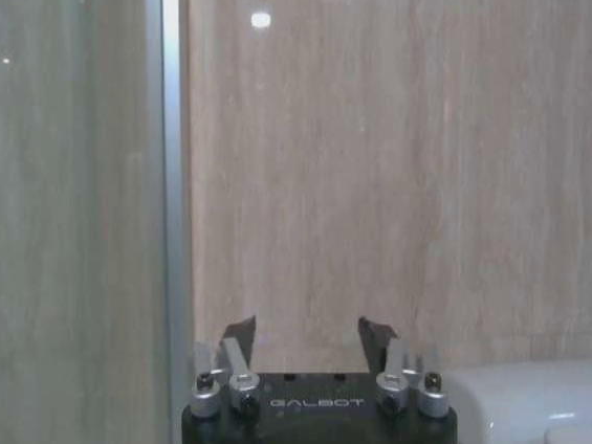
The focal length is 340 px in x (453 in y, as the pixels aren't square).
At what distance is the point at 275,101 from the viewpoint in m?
0.539

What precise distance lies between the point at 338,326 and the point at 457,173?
270mm

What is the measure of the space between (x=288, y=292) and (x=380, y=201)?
0.184m

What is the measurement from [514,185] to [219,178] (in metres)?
0.488

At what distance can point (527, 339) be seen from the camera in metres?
0.580

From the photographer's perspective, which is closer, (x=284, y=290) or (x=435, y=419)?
(x=435, y=419)

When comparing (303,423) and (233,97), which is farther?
(233,97)

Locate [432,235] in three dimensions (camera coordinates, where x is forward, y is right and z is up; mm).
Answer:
(555, 223, -16)

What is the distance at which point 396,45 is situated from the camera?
54.9 cm

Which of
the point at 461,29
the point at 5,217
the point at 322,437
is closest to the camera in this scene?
the point at 322,437

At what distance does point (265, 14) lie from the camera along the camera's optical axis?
54.3 cm

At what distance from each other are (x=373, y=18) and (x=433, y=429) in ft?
1.760

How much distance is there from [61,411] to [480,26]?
2.584 ft

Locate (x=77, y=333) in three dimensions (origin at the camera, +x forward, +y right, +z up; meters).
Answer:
(0.494, -0.321, -0.123)

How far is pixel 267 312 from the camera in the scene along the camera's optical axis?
1.752ft

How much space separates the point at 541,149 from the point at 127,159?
2.177 feet

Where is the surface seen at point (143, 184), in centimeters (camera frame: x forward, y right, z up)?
(49.3, -22.2, 4.0)

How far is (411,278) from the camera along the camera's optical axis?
1.817ft

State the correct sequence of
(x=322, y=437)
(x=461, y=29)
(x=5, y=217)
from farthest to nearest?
(x=461, y=29) → (x=5, y=217) → (x=322, y=437)

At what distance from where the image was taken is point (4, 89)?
490mm

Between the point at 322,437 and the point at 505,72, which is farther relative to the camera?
the point at 505,72

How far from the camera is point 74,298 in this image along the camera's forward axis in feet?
1.621

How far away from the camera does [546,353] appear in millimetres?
584
